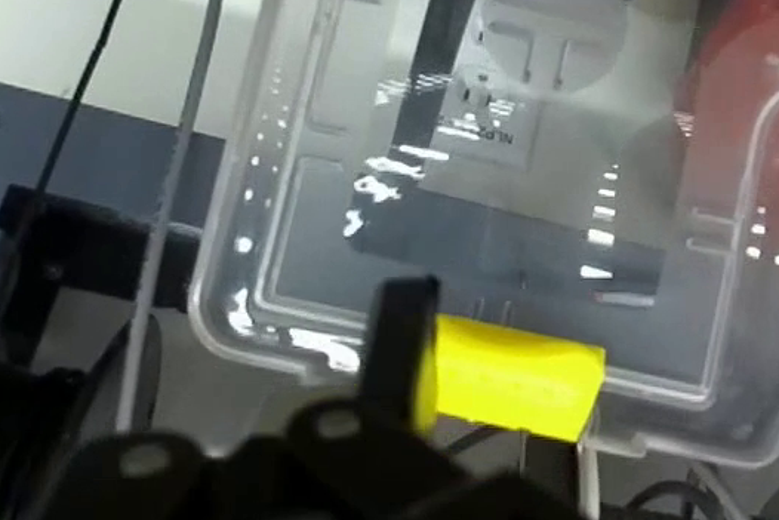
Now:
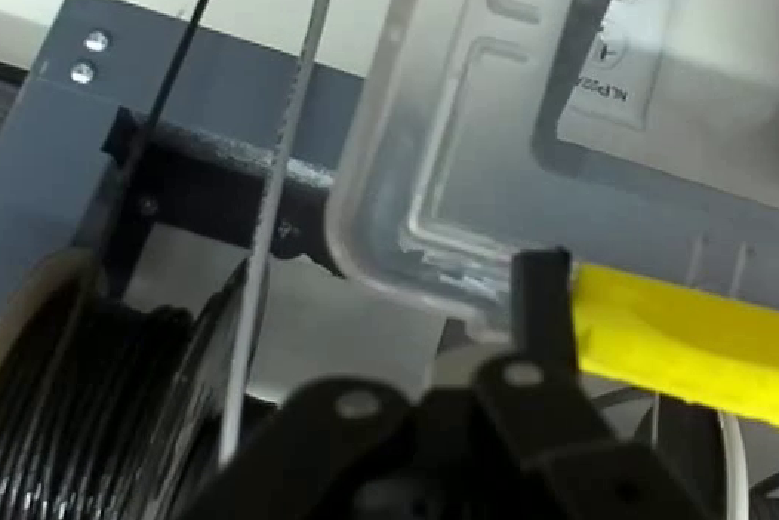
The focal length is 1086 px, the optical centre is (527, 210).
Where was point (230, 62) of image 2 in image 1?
[111, 137]
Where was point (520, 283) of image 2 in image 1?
moved
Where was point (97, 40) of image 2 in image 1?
out of view
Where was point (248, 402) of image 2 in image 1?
hidden
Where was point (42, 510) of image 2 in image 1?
out of view
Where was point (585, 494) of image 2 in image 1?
on the gripper
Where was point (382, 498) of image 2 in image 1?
on the gripper
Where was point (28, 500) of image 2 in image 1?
out of view
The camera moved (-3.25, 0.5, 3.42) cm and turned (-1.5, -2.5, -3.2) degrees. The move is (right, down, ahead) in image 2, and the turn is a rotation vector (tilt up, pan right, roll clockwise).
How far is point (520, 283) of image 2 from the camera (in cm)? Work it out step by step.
Match in image 1: it moved, so can't triangulate
Estimated depth ≈ 15.1 cm
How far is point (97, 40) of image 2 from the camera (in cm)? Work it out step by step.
Match in image 1: out of view, so can't triangulate
Estimated depth ≈ 38.4 cm
